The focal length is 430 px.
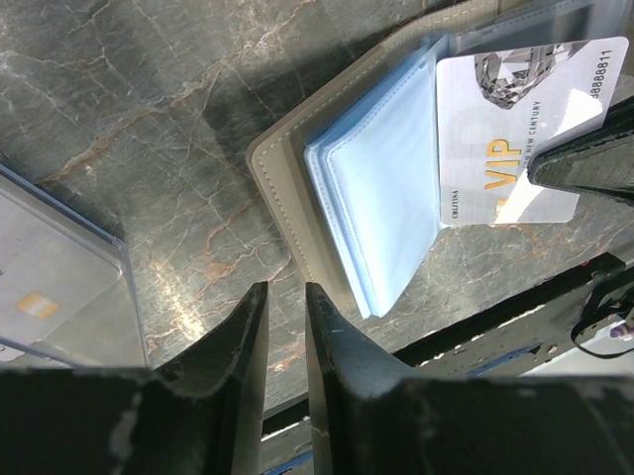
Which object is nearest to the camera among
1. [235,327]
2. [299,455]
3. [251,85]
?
[235,327]

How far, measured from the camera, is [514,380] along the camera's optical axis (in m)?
0.034

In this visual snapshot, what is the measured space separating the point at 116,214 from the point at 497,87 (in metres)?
0.138

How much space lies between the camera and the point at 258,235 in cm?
17.5

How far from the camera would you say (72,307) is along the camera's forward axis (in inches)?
5.60

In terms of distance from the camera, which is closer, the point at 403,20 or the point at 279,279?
the point at 403,20

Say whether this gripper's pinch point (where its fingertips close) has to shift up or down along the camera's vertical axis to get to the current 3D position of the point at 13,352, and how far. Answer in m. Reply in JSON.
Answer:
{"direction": "down", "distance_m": 0.022}

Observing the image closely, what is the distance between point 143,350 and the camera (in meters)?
0.191

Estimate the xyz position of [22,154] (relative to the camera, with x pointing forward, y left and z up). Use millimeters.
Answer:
(118, 85, 24)

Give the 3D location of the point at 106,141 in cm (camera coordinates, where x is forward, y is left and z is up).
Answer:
(12.6, 6.4, 2.9)

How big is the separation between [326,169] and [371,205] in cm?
2.7

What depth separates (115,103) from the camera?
120 millimetres

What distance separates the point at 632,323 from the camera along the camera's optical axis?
0.460 metres

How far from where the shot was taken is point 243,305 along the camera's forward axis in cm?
11.9

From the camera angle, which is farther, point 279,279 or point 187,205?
point 279,279

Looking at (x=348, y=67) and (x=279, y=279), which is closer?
(x=348, y=67)

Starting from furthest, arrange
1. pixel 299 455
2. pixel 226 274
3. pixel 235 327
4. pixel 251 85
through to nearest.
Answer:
pixel 299 455 > pixel 226 274 > pixel 251 85 > pixel 235 327

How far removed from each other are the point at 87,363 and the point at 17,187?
97 millimetres

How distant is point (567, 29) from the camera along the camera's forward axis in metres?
0.155

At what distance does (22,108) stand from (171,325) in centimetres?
10.8

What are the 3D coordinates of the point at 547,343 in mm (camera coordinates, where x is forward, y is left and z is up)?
(388, -203, -94)

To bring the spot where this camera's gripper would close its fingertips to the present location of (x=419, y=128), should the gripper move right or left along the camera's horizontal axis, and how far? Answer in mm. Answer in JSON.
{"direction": "right", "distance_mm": 47}

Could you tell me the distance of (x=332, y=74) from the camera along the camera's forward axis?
143 millimetres

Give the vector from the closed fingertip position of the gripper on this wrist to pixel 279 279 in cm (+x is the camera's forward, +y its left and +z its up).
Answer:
(4.9, 0.7, 0.0)

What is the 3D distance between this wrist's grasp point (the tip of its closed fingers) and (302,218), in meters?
0.033

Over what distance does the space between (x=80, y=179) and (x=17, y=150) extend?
0.019 m

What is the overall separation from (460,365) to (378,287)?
0.215m
